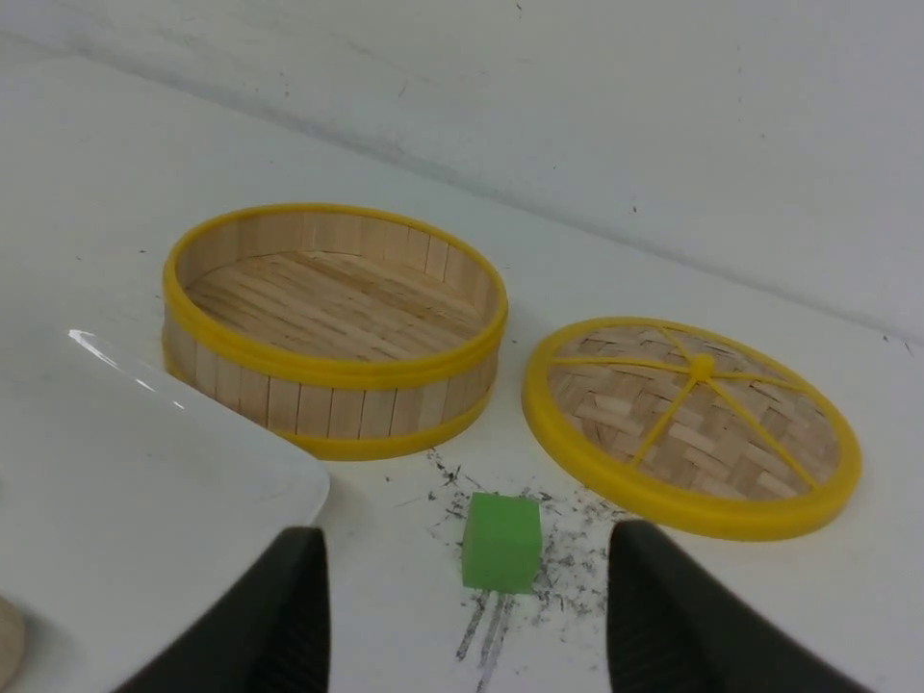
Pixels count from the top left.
(1) How far should the jaws open to grab the cube located at column 501, row 545? (Unit: centimeters) Reply in plain English.
Solution: About 3.9 cm across.
